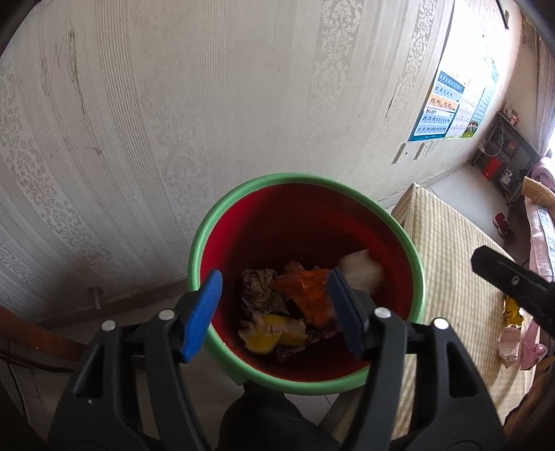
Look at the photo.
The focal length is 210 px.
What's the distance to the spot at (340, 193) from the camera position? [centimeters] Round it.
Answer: 26 centimeters or so.
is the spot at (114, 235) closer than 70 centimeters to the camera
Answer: Yes
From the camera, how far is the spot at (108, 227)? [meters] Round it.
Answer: Roughly 0.31 meters from the viewpoint.
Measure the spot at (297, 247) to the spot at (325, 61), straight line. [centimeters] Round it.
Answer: Just about 31 centimeters.
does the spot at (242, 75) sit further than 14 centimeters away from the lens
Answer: Yes
